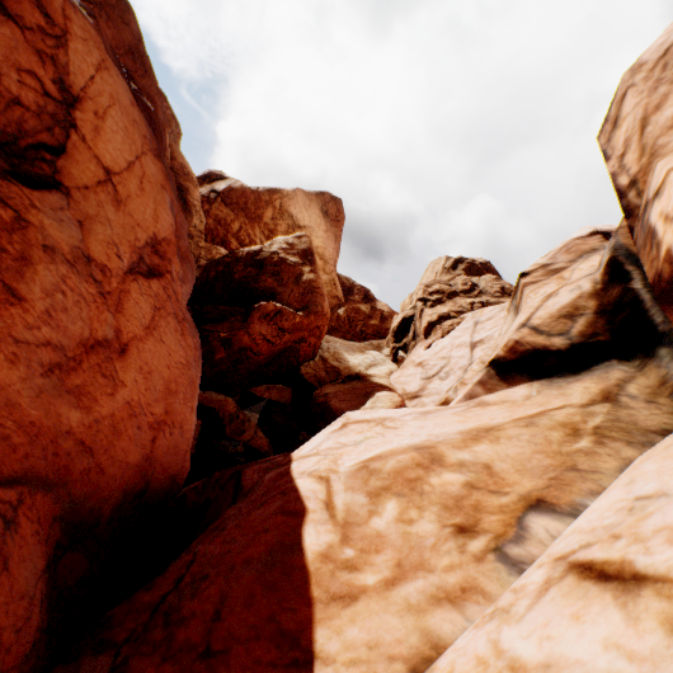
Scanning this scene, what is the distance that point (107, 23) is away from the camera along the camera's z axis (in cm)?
2350

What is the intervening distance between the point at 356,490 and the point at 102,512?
208 inches

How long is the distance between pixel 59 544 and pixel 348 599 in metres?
5.30

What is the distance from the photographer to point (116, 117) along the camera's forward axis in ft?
34.1

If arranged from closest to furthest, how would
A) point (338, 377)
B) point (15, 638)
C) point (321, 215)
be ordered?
point (15, 638) → point (338, 377) → point (321, 215)

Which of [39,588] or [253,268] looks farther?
[253,268]

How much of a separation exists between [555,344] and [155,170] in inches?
459

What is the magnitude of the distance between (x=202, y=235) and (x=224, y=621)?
34.1m

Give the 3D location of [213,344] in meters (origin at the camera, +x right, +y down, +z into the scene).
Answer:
(-7.96, 0.55, 25.68)

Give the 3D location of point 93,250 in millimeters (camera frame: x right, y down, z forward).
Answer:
(-5175, -1814, 8337)

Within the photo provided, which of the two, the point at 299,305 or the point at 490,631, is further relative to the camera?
the point at 299,305

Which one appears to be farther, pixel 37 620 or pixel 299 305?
pixel 299 305

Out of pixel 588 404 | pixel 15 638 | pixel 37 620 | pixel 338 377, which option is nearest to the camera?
pixel 15 638

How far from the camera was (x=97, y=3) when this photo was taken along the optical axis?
23644mm

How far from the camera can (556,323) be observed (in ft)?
28.3

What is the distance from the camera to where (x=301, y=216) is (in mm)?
44417

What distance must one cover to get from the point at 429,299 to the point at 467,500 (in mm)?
29384

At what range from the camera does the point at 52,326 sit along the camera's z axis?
21.8ft

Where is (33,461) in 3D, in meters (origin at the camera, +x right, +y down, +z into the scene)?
(-4.48, 1.85, 5.66)

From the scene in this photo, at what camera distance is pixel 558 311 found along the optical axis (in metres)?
8.75

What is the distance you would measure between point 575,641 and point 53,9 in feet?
46.3

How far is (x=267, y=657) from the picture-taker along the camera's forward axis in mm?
4651

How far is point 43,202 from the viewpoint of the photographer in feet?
24.9
